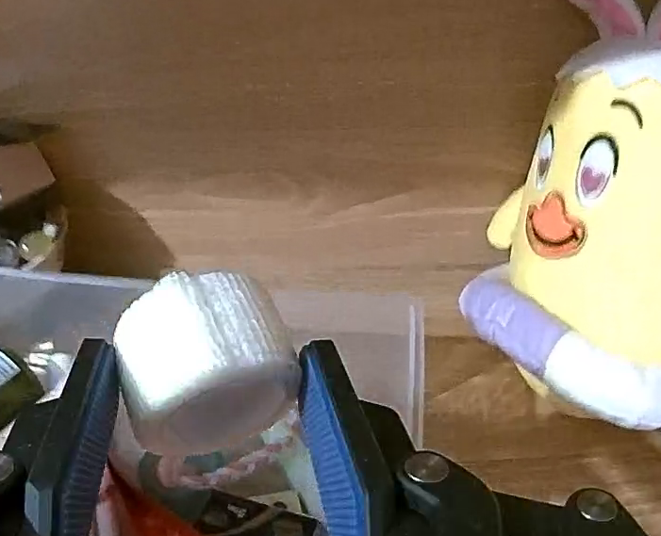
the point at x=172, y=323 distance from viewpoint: 110 millimeters
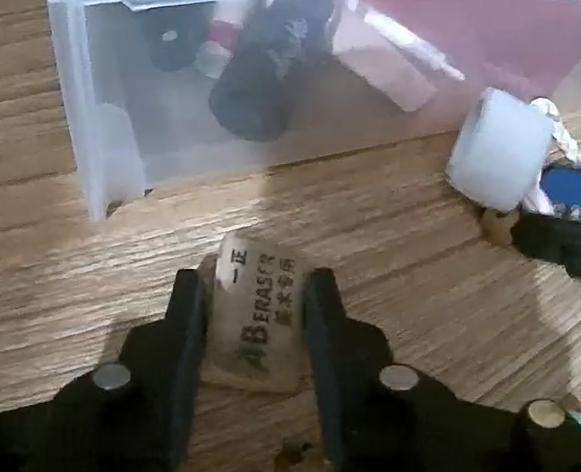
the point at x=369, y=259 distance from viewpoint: 153 millimeters
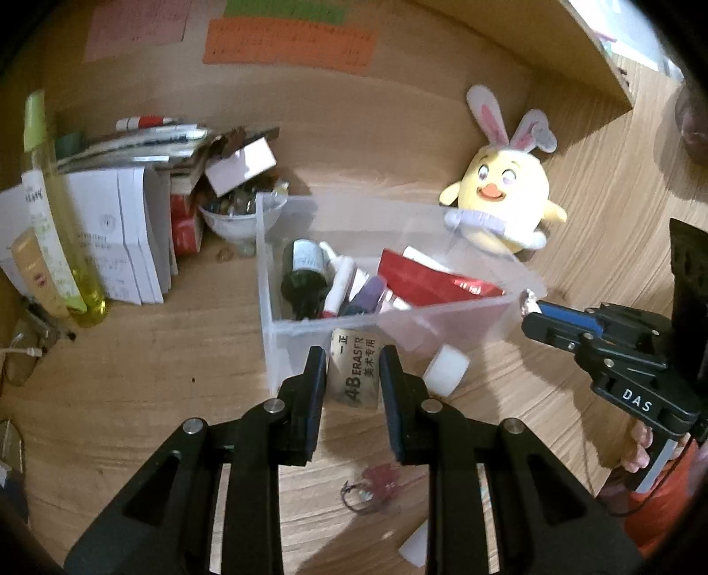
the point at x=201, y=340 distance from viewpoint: 200 millimeters
